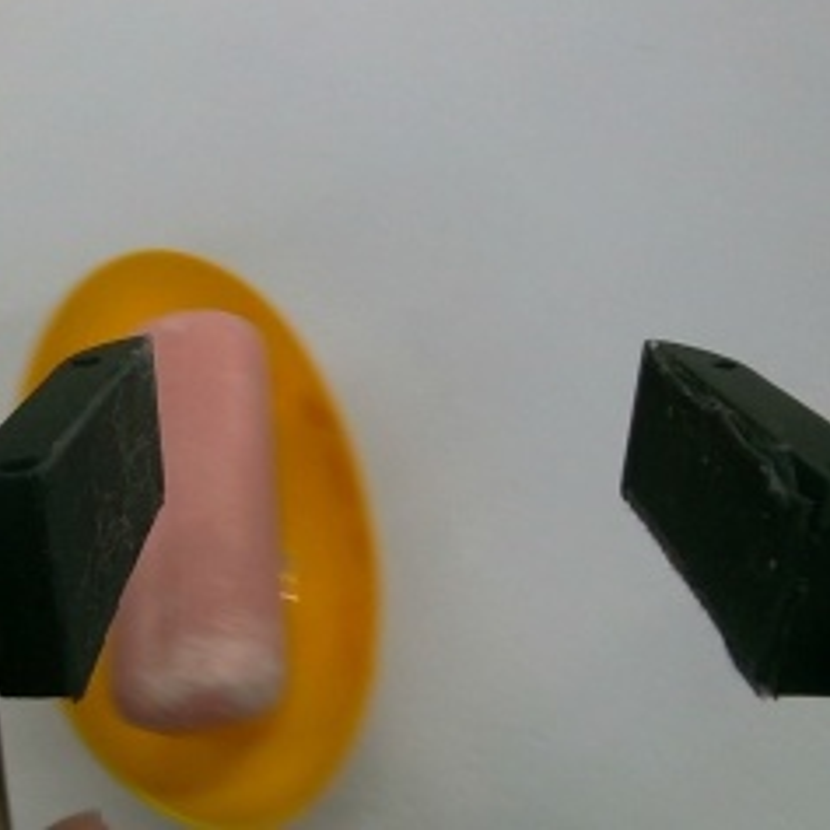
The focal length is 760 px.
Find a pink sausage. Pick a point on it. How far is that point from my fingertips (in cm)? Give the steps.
Where the fingertips would meet: pixel (380, 377), depth ≈ 10.8 cm
Pink sausage: pixel (201, 621), depth ≈ 12.7 cm
Forward = object depth − fingertip depth = 12.7 − 10.8 = 1.9 cm
Right of the fingertips ≈ -2.9 cm
Down from the fingertips ≈ 4.0 cm
Straight-line distance = √(forward² + right² + down²) = √(1.9² + (-2.9)² + 4.0²) = 5.3 cm
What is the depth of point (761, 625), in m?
0.080
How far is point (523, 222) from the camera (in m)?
0.271
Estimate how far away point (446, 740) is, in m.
0.191
